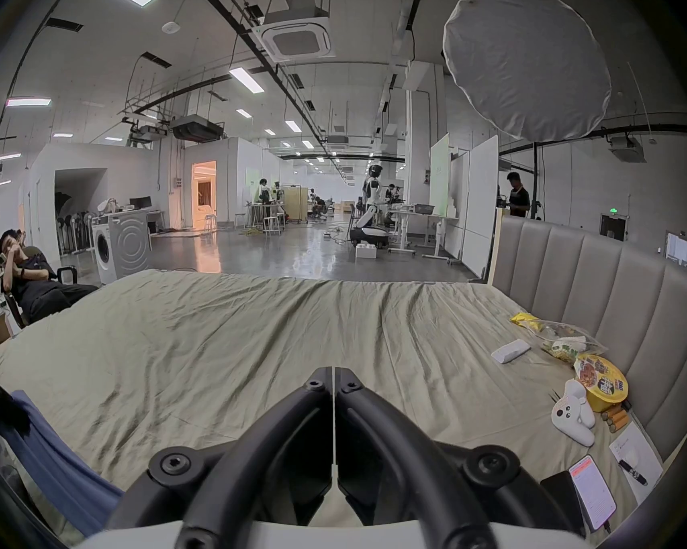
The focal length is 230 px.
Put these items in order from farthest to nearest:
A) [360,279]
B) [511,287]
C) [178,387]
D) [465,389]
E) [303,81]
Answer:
[303,81], [360,279], [511,287], [465,389], [178,387]

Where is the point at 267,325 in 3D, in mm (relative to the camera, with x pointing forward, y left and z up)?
(615, 215, -145)

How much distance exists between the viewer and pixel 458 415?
33.4 centimetres

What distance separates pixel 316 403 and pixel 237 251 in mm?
4313

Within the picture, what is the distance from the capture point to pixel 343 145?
6730 mm

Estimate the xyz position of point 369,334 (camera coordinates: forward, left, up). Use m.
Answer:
(0.598, -0.071, -0.162)

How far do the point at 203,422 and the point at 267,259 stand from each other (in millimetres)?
3342

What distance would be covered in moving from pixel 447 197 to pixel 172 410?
12.953 feet

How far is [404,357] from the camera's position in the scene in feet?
1.662

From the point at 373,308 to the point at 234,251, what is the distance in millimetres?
3821

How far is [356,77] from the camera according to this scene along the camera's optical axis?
4.894m

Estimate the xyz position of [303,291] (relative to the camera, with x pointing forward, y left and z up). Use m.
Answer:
(0.860, 0.152, -0.065)

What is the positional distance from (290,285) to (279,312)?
0.800ft

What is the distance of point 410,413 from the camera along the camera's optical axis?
35.0 cm

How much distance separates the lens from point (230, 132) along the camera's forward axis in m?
6.023

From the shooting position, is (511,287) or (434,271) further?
(434,271)

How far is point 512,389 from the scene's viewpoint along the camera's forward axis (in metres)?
0.370

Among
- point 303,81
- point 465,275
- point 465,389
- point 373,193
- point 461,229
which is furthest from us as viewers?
point 303,81

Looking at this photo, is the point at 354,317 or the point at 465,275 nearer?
the point at 354,317

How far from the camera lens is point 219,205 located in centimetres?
635.8

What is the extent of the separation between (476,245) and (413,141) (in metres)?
3.853

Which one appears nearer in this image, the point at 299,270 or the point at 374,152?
the point at 299,270

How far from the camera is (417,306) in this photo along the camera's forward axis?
787 mm
